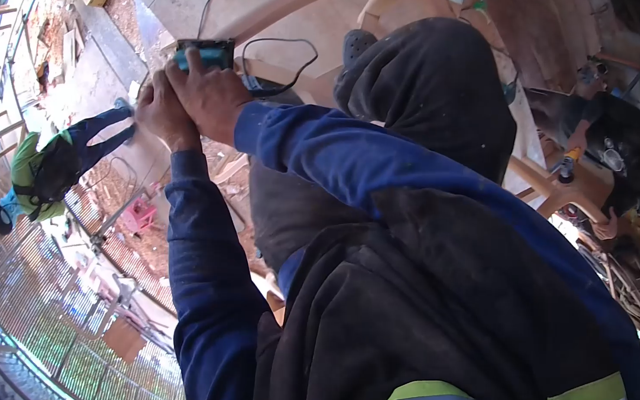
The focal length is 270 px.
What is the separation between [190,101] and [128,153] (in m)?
2.271

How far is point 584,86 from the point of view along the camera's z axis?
1351 mm

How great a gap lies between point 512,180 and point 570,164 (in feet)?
1.292

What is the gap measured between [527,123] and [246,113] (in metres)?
1.442

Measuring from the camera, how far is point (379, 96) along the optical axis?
1.495ft

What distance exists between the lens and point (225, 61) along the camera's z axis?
355mm

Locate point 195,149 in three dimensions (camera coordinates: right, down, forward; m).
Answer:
(-0.169, -0.066, 0.327)

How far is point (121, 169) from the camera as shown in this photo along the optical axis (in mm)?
2000

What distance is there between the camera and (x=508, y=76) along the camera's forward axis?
0.948 meters

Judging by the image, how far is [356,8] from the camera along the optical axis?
876mm

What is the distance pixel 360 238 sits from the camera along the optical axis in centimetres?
28.9

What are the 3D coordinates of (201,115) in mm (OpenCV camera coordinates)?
(-147, -100, 289)

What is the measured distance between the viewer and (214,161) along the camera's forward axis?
206.0 centimetres

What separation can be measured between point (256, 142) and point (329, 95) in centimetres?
49.5

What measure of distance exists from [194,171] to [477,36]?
0.420 m

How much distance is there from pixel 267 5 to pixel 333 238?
36.2 cm

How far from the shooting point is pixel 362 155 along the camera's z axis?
241 mm

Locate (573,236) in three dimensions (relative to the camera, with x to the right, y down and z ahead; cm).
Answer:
(258.3, 43.9, 178.6)
